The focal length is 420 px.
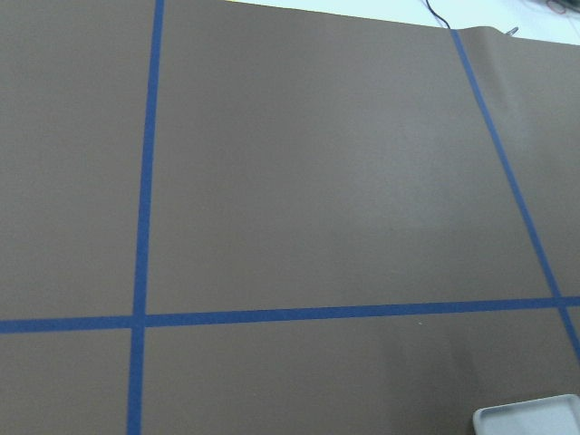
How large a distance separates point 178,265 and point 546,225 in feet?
1.297

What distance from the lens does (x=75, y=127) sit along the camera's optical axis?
40.7cm

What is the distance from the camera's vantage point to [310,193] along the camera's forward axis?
424 mm

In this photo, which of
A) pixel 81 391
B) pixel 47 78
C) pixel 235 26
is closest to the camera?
pixel 81 391

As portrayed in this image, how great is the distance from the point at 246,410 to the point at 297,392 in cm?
4.2

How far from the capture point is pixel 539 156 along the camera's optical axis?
1.684 ft

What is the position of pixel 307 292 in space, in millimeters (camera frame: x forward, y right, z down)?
(376, 15, 65)

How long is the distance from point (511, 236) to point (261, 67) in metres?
0.335

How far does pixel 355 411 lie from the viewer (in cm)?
33.8

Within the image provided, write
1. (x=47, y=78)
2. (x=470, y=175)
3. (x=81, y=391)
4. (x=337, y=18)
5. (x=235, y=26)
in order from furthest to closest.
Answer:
1. (x=337, y=18)
2. (x=235, y=26)
3. (x=470, y=175)
4. (x=47, y=78)
5. (x=81, y=391)

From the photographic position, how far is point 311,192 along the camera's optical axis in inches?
16.74

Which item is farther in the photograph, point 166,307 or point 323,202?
point 323,202

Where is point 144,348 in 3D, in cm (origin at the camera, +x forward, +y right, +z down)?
(33.0, -11.4, 10.1)

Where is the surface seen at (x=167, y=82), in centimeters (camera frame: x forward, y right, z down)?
(45.2, -13.2, -14.7)

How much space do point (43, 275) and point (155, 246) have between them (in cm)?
8.9

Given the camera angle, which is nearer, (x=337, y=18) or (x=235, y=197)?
(x=235, y=197)

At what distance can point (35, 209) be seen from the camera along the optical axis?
0.363 m

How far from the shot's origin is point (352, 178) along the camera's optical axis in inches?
17.46

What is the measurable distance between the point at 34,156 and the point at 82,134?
46mm

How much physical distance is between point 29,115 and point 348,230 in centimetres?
32.6

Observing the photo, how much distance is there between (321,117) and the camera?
47.3cm

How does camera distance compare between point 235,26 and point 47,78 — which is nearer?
point 47,78

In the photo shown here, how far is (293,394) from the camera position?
0.335m
